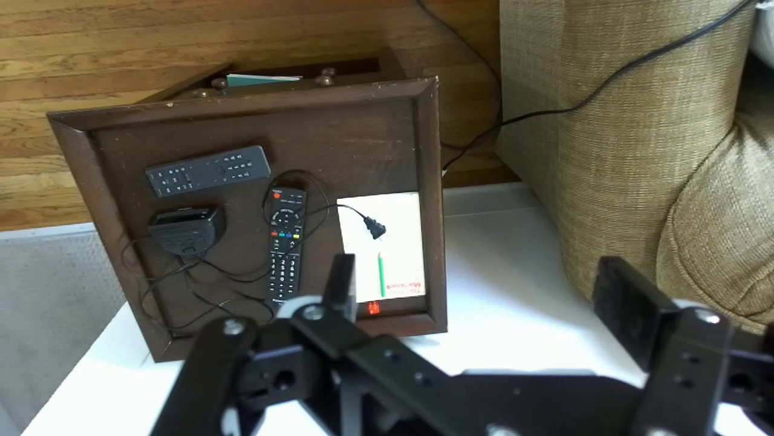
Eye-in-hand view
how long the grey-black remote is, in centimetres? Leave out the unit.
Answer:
17.2
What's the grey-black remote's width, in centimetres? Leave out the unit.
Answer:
4.4
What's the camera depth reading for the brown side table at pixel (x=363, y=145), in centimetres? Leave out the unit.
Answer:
63.5
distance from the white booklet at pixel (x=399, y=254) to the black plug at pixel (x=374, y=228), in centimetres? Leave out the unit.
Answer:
6.3
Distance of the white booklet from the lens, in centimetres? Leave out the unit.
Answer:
70.8
